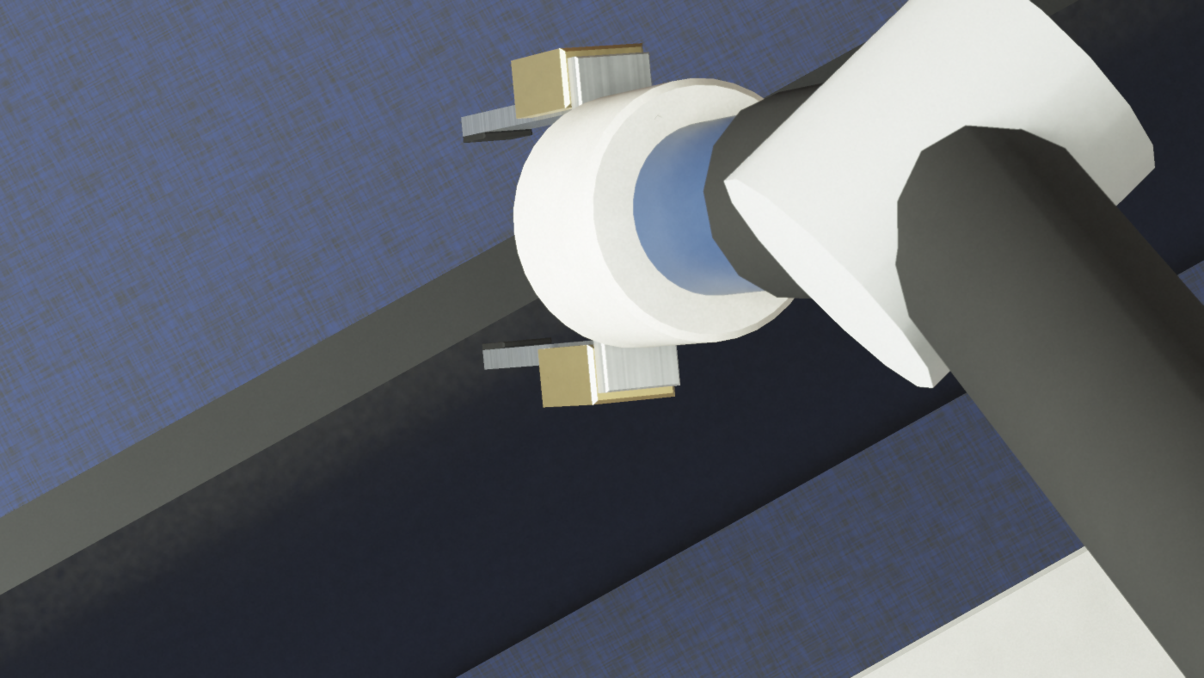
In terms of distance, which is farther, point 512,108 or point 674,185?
point 512,108

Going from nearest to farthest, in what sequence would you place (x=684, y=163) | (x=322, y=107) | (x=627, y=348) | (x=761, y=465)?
(x=684, y=163) < (x=627, y=348) < (x=761, y=465) < (x=322, y=107)

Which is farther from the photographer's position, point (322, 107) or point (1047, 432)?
point (322, 107)

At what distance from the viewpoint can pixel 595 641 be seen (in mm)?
2206

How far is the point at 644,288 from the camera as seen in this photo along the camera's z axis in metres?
1.01

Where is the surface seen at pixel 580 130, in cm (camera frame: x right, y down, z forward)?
(-0.5, -5.2, 102.8)

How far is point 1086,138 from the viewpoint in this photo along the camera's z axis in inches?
34.72

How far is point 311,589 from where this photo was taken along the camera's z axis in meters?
1.57

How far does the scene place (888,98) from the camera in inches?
34.74

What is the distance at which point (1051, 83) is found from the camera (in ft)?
2.88

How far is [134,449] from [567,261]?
242 millimetres

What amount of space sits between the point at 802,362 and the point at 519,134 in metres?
0.60

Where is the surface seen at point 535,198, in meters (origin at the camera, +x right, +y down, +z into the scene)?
(-0.017, -0.035, 1.036)

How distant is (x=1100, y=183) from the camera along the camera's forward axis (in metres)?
0.89

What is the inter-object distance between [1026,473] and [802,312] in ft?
2.20

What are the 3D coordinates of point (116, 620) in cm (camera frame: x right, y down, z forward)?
(-16.1, 9.4, 138.1)

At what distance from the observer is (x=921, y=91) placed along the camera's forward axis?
0.88 metres

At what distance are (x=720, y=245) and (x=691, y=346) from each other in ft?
1.75

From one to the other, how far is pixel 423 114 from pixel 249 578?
32.44 inches

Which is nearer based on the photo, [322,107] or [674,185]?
[674,185]

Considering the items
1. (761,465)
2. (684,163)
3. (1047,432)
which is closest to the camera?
(1047,432)

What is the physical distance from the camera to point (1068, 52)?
87.9 cm
